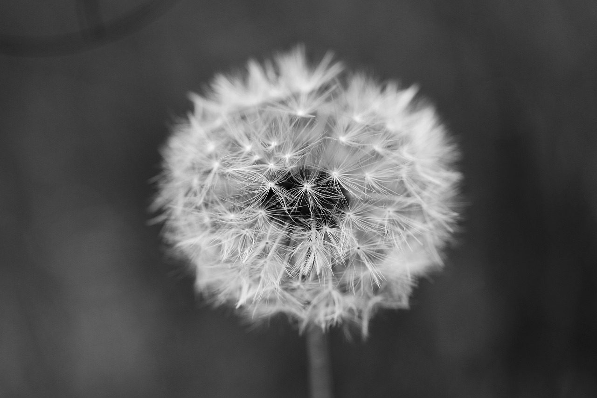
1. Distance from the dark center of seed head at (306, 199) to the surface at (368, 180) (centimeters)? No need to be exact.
1
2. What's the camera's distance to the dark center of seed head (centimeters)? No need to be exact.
7
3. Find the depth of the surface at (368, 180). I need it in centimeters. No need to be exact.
7
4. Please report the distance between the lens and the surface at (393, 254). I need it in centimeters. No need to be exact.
7
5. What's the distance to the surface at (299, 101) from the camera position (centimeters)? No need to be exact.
8
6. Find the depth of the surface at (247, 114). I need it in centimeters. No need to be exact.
8
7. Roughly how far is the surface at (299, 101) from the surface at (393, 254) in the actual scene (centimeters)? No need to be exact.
3
